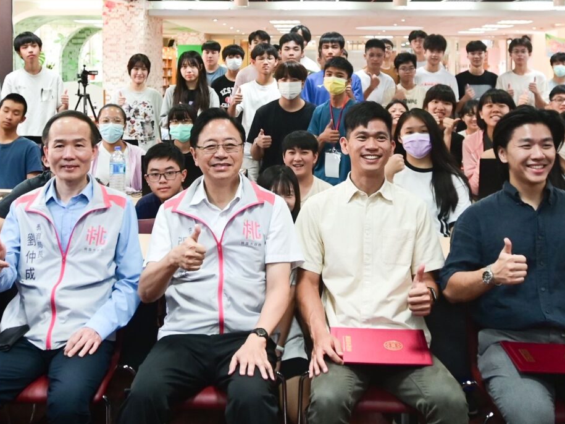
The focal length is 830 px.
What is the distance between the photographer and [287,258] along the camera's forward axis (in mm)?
2887

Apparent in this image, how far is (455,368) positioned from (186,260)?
3.22 feet

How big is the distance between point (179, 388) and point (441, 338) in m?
0.92

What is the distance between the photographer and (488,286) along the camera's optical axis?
266 cm

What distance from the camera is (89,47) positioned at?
73.4 feet

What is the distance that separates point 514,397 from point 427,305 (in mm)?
393

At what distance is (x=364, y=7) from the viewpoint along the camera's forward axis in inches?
637

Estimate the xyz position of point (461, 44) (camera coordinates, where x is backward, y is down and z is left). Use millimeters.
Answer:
(-25733, -5141, -5524)

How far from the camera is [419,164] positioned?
3.86 m

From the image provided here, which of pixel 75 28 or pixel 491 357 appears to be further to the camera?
pixel 75 28

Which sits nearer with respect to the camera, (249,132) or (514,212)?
(514,212)

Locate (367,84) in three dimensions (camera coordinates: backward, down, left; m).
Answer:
(-5.72, -0.86, -0.59)

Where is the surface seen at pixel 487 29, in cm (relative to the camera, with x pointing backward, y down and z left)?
(-2081, -452, -511)

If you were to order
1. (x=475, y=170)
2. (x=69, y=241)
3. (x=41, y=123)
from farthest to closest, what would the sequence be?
1. (x=41, y=123)
2. (x=475, y=170)
3. (x=69, y=241)

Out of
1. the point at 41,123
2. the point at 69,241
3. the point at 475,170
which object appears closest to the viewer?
the point at 69,241

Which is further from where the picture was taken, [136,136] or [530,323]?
[136,136]

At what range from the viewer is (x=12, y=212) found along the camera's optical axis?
299 centimetres

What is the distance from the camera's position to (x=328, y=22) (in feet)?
61.7

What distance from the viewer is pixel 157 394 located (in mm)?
2505

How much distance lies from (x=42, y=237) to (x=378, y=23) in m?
16.4

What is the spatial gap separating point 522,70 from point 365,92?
1562 millimetres

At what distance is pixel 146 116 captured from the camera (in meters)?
6.19

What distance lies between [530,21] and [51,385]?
56.4 ft
